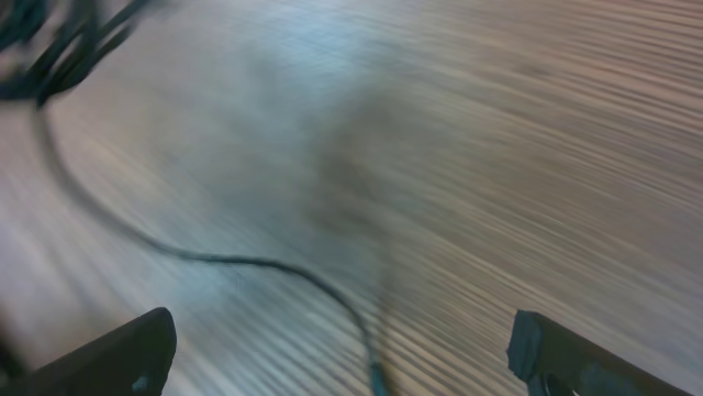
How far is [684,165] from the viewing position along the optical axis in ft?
0.445

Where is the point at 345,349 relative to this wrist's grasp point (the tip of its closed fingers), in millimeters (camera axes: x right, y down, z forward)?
(-1, 46, 95)

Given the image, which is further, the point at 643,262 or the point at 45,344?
the point at 45,344

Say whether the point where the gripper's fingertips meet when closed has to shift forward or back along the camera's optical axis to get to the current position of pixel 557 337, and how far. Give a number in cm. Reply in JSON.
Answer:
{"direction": "back", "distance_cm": 1.7}

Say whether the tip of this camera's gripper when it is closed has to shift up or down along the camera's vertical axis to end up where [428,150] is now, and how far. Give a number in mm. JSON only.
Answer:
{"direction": "up", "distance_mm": 58}

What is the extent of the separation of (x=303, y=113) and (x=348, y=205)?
6.0 centimetres

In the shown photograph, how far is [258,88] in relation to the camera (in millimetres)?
220

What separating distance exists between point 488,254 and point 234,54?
0.194m

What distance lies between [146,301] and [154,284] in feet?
0.051

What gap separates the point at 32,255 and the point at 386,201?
13.25 inches

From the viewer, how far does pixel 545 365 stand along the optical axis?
0.268 ft

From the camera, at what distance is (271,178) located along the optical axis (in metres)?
0.213

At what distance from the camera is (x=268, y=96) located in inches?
8.54

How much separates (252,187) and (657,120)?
200 millimetres

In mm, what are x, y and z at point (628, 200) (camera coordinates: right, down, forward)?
(113, 1, 142)

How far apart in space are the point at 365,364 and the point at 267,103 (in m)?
0.159

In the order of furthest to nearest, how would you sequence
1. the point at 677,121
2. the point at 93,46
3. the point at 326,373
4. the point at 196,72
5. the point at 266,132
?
1. the point at 93,46
2. the point at 196,72
3. the point at 266,132
4. the point at 326,373
5. the point at 677,121

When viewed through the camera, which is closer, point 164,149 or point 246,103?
point 246,103

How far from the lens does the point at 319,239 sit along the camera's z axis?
199mm

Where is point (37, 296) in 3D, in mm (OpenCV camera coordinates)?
(-274, 88, 312)

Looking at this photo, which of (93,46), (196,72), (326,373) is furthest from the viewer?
(93,46)

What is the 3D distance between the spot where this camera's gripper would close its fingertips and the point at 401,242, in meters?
0.090

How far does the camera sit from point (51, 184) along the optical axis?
0.310m

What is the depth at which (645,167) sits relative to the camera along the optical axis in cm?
14.0

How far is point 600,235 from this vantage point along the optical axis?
146mm

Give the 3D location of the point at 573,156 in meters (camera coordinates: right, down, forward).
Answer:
(0.096, -0.017, 0.151)

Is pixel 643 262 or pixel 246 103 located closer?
pixel 643 262
